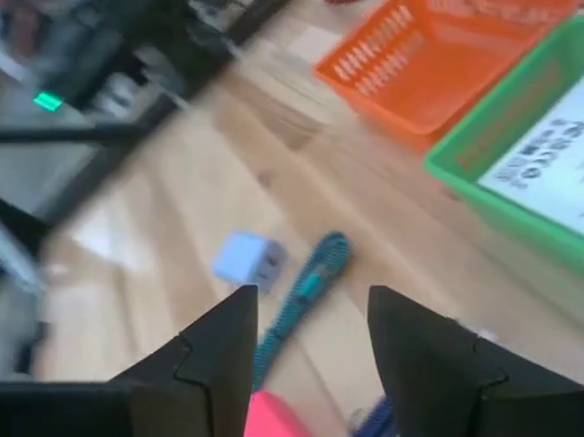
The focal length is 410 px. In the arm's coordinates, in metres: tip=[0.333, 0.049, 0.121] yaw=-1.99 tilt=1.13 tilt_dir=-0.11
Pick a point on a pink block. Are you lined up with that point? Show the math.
Pink block: pixel (276, 435)
Spot straight below the gripper: (452, 420)
Error right in the picture ≈ -0.082 m
Error up in the picture ≈ -0.003 m
Picture right, in the arm's axes = (cos(yaw), sin(yaw)) = (cos(-1.99), sin(-1.99)) = (-0.407, -0.913)
Picture up, in the arm's axes = (-sin(yaw), cos(yaw)) = (0.913, -0.407)
Move = error right × picture right + error up × picture up = -0.082 × (-0.407, -0.913) + (-0.003) × (0.913, -0.407) = (0.031, 0.076) m
New position = tip + move = (0.333, 0.049) + (0.031, 0.076) = (0.364, 0.125) m
Length of the move = √(0.031² + 0.076²) = 0.082 m
Lined up (within 0.02 m)? 0.082 ≥ 0.02, so no
